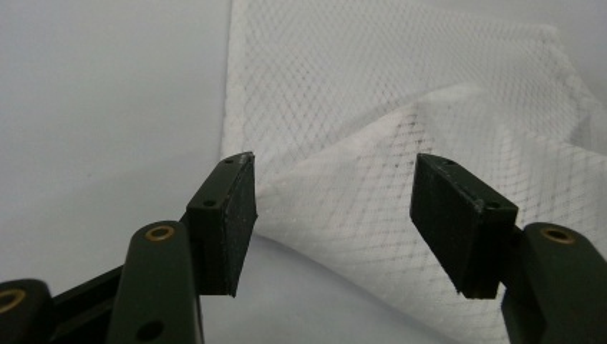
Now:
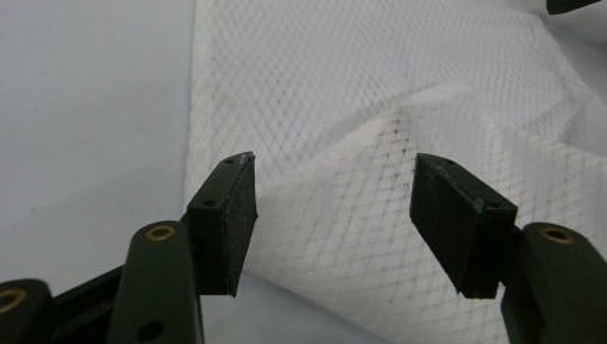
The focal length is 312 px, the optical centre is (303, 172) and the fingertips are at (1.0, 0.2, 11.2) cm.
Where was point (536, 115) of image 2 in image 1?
[543, 120]
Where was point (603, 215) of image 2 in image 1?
[603, 210]
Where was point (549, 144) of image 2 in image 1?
[555, 143]
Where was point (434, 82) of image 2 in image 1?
[447, 84]
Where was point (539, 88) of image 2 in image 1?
[547, 97]
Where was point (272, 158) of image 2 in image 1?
[297, 145]
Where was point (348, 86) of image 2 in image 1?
[367, 85]
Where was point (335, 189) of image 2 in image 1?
[356, 172]
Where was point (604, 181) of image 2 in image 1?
[605, 178]
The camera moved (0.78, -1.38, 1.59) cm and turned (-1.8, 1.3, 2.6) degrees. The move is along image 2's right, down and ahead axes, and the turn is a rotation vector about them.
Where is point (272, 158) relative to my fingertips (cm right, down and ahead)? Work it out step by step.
In image 1: (297, 145)
Lens distortion: small
Without the rotation = (297, 145) rotated by (1.8, -1.3, -2.6) degrees = (288, 136)
Shift in y = 136 - 158 = -22 px
Pixels from centre = 136 - 172 = -36 px
Depth = (focal length * move down - pixels from centre * move ahead) / shift = (312 * (-1.38) - (-36) * 1.59) / (-22) = (-430.56 - (-57.24)) / (-22) = -373.32 / (-22) = 17.0 cm
Right of the camera = (x - centre x) * depth / focal length = (272 - 303) * 17.0 / 312 = -1.7 cm
Down from the camera = (y - centre y) * depth / focal length = (158 - 172) * 17.0 / 312 = -0.8 cm
Offset = (right, down, depth) - fingertips = (-1.7, -0.8, 17.0) - (1.0, 0.2, 11.2) = (-2.7, -1.0, 5.8) cm
Between the fingers? no
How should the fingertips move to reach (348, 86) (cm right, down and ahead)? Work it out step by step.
In image 1: (367, 85)
Lens distortion: small
Without the rotation = (367, 85) rotated by (1.8, -1.3, -2.6) degrees = (356, 72)
Shift in y = 72 - 86 = -14 px
Pixels from centre = 72 - 172 = -100 px
Depth = (focal length * move down - pixels from centre * move ahead) / shift = (312 * (-1.38) - (-100) * 1.59) / (-14) = (-430.56 - (-159)) / (-14) = -271.56 / (-14) = 19.4 cm
Right of the camera = (x - centre x) * depth / focal length = (348 - 303) * 19.4 / 312 = 2.8 cm
Down from the camera = (y - centre y) * depth / focal length = (86 - 172) * 19.4 / 312 = -5.3 cm
Offset = (right, down, depth) - fingertips = (2.8, -5.3, 19.4) - (1.0, 0.2, 11.2) = (1.8, -5.5, 8.2) cm
Between the fingers? no
